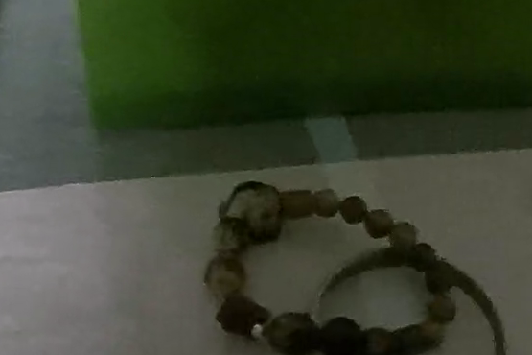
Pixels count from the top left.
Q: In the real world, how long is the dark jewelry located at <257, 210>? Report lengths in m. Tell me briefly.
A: Estimated 0.072 m.
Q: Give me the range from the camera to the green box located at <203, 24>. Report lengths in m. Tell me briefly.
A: Close to 0.169 m.
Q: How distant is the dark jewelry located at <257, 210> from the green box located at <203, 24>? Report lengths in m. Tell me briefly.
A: Best guess: 0.058 m.
